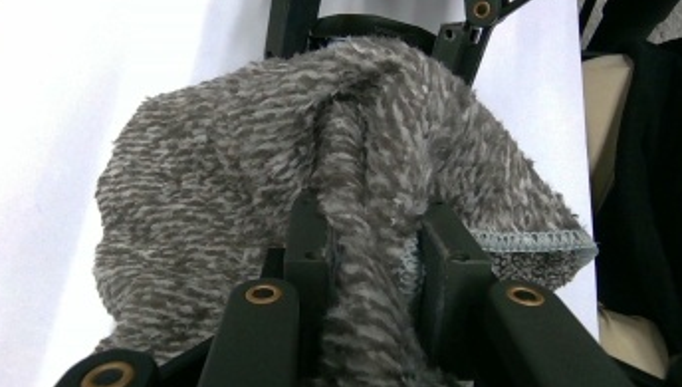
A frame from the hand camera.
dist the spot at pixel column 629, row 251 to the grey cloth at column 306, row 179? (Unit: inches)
9.9 inches
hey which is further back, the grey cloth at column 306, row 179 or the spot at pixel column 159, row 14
the spot at pixel column 159, row 14
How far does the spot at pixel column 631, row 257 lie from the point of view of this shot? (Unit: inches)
10.4 inches
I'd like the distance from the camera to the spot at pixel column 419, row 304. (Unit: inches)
3.3 inches
